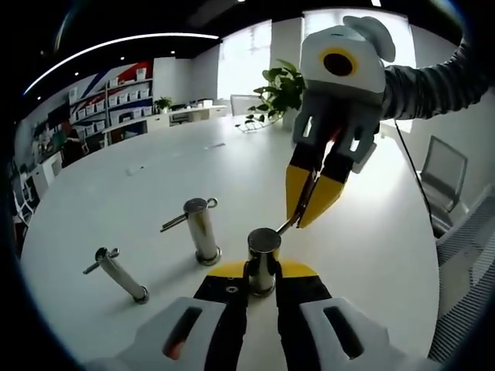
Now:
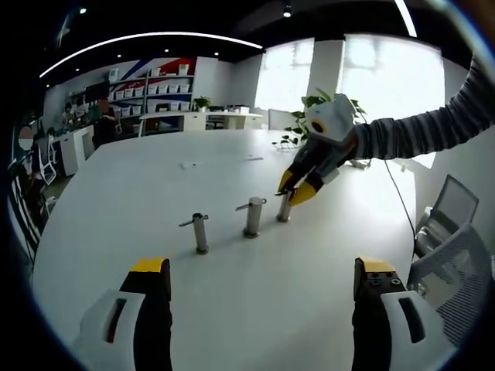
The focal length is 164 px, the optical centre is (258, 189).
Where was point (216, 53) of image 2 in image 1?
[173, 51]
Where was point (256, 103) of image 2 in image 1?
[218, 95]
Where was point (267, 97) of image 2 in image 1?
[228, 86]
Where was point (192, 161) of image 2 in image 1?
[140, 164]
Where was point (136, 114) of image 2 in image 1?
[100, 130]
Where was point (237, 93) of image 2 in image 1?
[198, 88]
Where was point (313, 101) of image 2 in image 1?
[276, 73]
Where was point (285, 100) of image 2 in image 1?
[246, 85]
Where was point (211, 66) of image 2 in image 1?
[169, 65]
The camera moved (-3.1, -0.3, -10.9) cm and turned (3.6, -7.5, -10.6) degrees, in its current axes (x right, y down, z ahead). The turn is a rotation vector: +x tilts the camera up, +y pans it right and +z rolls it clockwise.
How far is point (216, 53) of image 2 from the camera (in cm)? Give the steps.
Same point in image 1: (173, 51)
Lens distortion: too large to triangulate
Estimated depth ≈ 382.9 cm
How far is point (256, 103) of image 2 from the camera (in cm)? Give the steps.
Same point in image 1: (218, 95)
Lens distortion: too large to triangulate
Estimated depth ≈ 404.1 cm
